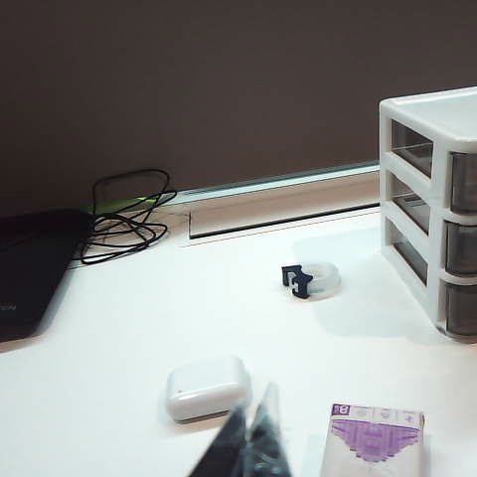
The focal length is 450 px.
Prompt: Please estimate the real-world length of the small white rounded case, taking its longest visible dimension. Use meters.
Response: 0.056

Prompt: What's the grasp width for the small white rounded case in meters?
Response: 0.040

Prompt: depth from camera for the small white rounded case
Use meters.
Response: 0.303

